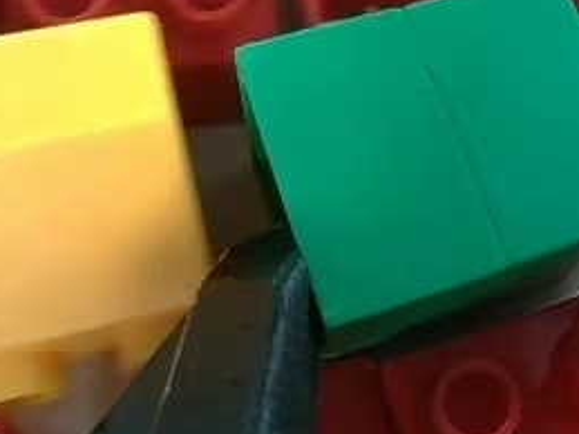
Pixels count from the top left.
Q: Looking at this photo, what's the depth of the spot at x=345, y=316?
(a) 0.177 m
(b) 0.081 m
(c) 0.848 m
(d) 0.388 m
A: b
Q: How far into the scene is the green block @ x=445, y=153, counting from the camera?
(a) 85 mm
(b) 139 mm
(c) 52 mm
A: a
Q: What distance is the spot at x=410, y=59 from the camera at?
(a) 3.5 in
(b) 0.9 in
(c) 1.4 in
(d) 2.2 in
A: a
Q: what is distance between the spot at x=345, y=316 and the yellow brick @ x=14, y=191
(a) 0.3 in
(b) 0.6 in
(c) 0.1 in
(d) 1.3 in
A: d
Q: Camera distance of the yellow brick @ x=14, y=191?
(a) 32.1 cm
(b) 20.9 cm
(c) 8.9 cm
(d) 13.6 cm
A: c
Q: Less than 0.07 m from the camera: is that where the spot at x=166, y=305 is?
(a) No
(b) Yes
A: a
